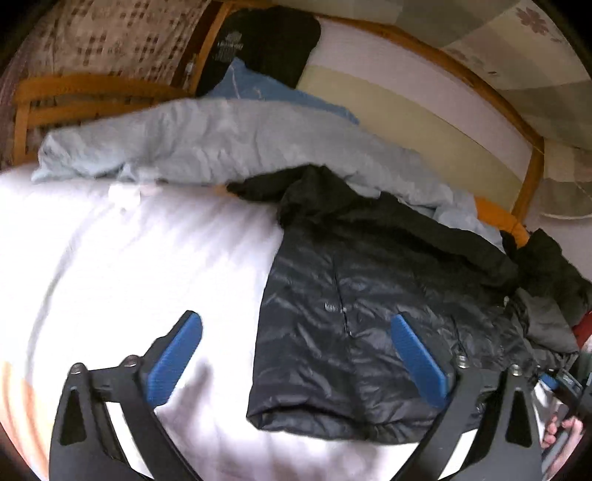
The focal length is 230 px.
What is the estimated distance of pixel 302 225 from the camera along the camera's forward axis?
0.395 m

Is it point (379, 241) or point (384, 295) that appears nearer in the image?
point (384, 295)

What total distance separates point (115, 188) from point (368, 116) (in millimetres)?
1039

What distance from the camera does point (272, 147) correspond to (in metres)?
0.568

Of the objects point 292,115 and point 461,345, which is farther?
point 292,115

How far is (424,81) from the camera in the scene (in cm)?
76.3

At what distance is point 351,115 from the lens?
33.73 inches

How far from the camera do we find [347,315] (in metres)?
0.234

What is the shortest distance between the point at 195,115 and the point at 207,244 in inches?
18.07

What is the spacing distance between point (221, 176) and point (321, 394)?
50.1 cm

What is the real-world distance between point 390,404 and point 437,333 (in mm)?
150

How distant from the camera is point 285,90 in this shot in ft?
2.817

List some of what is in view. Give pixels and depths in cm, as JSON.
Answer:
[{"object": "shiny black puffer jacket", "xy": [355, 318], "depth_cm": 23.2}, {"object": "light blue duvet", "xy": [221, 144], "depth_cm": 52.2}, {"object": "white bed sheet", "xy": [129, 266], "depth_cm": 19.6}]

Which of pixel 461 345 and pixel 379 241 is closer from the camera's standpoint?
pixel 461 345

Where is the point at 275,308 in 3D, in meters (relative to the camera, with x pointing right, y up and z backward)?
(-0.017, -0.057, -0.209)

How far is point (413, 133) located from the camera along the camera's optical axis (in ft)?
2.955

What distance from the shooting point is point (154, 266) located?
21.5cm

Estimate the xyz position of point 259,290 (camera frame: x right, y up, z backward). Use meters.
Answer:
(-0.039, -0.048, -0.252)
